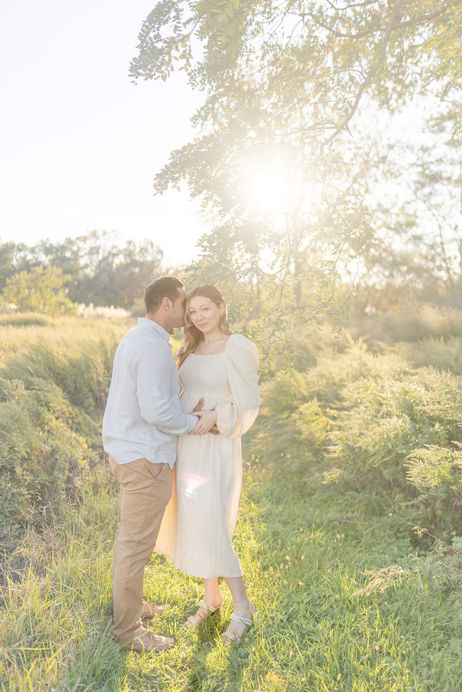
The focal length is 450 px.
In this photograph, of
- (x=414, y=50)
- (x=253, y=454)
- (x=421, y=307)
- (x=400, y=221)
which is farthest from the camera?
(x=400, y=221)

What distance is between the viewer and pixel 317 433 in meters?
5.48

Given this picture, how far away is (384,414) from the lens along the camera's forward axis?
4715mm

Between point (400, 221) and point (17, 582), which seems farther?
point (400, 221)

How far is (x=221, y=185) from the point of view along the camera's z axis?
3662 millimetres

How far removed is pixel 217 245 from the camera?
12.3 feet

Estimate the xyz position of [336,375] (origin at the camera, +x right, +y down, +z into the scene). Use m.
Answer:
(1.59, 0.45, 6.80)

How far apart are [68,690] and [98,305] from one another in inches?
1883

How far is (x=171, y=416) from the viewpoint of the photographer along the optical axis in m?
2.75

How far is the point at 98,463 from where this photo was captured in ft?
16.7

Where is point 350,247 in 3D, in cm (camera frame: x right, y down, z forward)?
(106, -87, 399)

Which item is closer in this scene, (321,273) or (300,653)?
(300,653)

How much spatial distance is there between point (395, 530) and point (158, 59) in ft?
14.0

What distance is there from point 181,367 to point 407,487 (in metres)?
2.49

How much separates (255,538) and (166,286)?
2.67m

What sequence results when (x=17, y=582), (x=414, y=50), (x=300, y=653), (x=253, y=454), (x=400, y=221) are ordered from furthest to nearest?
(x=400, y=221)
(x=253, y=454)
(x=414, y=50)
(x=17, y=582)
(x=300, y=653)

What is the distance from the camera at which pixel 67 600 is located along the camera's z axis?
2971 mm

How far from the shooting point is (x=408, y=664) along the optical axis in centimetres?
255

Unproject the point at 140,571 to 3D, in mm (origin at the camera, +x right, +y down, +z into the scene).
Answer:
(-572, 1423, 2836)

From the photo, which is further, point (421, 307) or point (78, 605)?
point (421, 307)

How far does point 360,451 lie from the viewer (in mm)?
4516

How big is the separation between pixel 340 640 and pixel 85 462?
2.97 metres

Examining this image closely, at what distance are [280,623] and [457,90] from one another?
18.3 ft
